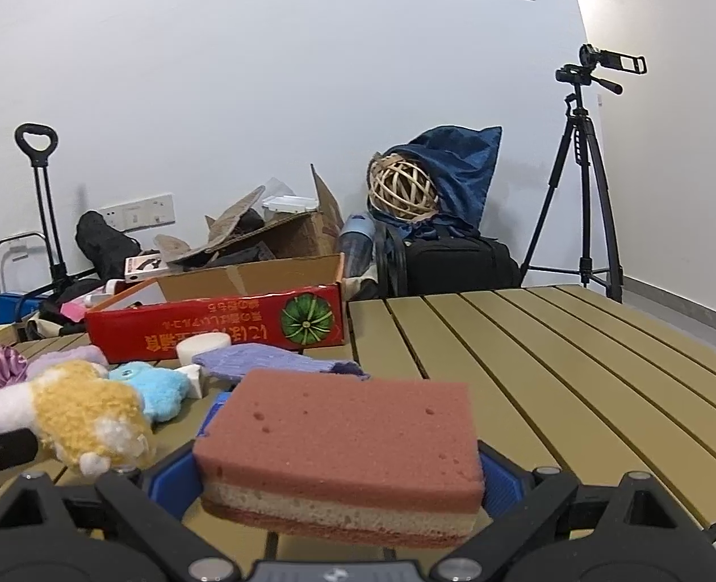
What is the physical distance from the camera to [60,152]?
109.7 centimetres

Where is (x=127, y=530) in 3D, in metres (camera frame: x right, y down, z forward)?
(-0.043, 0.044, 0.061)

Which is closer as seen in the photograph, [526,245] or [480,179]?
[480,179]

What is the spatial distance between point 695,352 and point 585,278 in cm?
70.7

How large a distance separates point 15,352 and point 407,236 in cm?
87.2

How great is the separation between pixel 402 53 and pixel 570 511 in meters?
1.32

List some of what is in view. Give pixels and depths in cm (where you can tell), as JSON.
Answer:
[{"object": "purple cloth", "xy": [273, 362]}, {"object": "pink layered sponge", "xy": [341, 441], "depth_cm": 12.4}]

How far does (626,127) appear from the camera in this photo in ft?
6.62

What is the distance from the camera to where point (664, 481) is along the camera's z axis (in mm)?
189

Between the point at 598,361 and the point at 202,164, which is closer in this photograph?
the point at 598,361

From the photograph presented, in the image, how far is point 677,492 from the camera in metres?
0.18

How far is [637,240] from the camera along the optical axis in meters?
2.13

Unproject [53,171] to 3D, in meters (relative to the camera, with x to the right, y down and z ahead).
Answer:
(-1.002, -0.440, 1.108)

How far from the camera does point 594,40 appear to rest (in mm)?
2083

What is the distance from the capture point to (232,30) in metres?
1.08

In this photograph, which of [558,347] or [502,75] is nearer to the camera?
[558,347]

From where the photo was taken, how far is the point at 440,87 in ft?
3.83

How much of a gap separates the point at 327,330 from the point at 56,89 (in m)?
1.37
